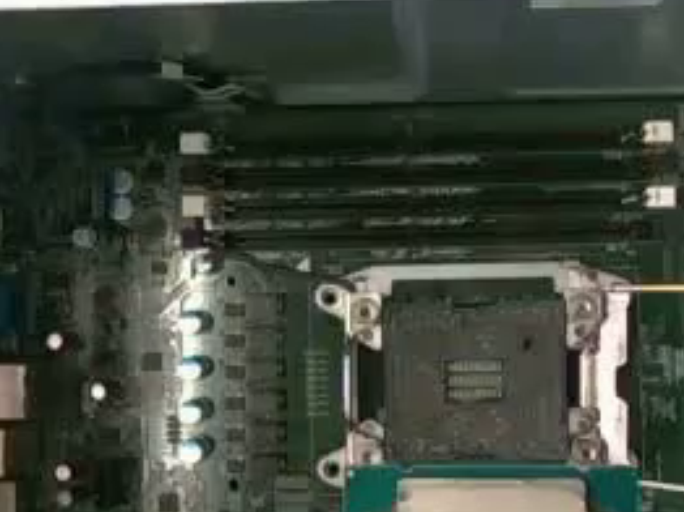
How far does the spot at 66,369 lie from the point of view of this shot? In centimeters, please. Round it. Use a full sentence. The camera is separated from the spot at 66,369 by 35cm.
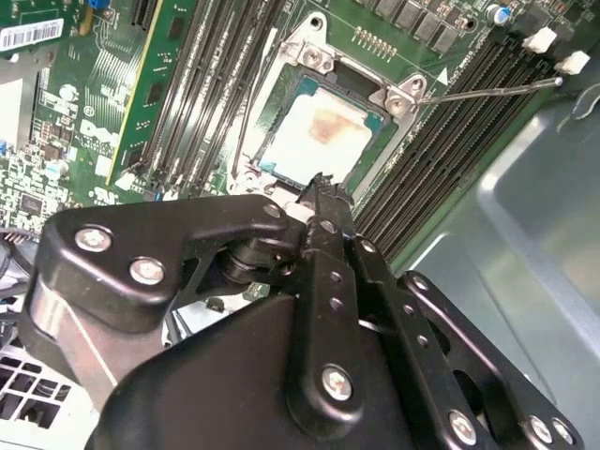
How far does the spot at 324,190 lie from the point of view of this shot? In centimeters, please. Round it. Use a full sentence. The camera is separated from the spot at 324,190 by 15cm.
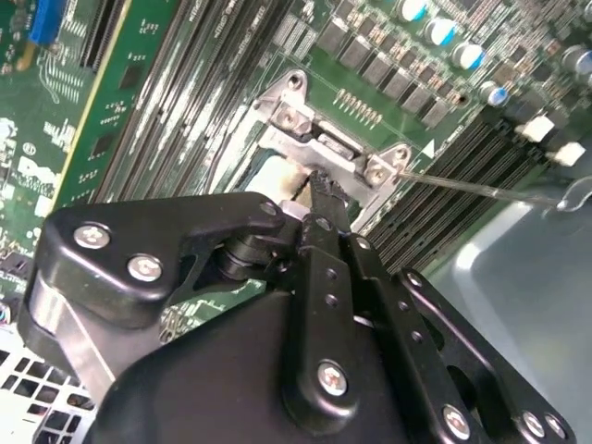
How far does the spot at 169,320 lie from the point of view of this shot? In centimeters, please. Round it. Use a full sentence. The camera is separated from the spot at 169,320 by 21cm.
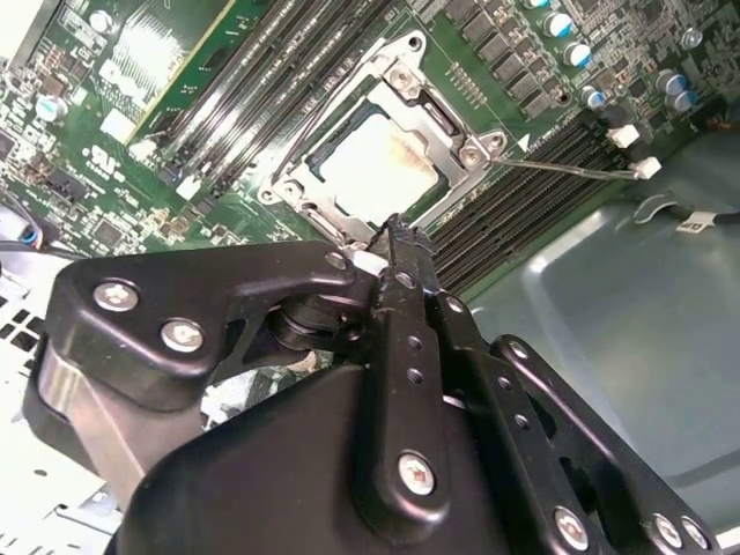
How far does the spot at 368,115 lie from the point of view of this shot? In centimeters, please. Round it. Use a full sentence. The camera is separated from the spot at 368,115 by 19cm.
